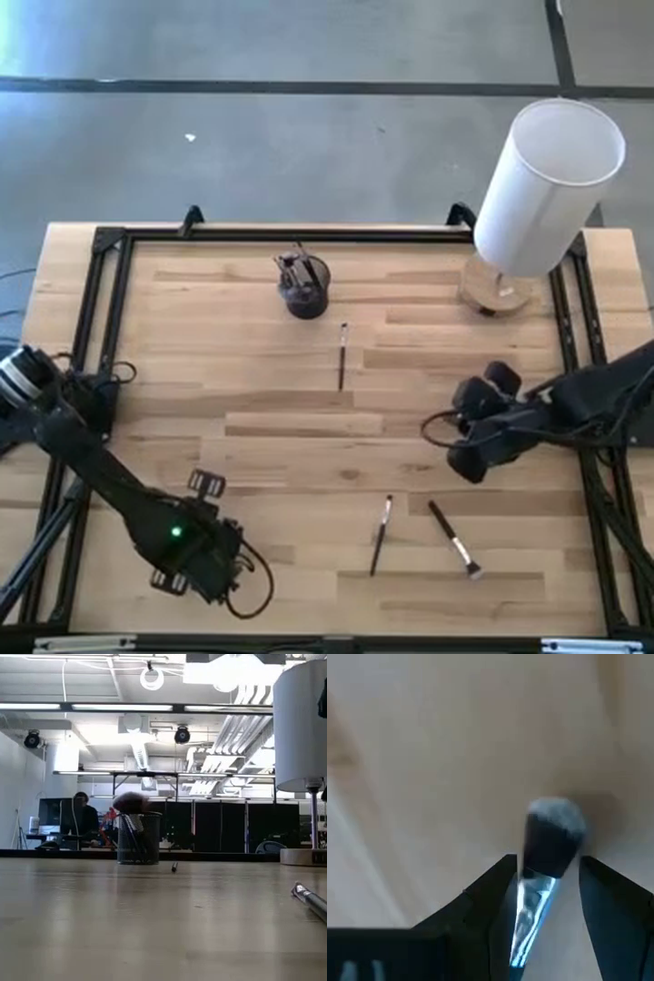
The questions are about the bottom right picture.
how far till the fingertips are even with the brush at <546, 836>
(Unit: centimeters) It's 0.5 centimeters.
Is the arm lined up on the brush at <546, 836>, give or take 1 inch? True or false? True
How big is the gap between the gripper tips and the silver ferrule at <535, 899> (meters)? About 0.017 meters straight-line.
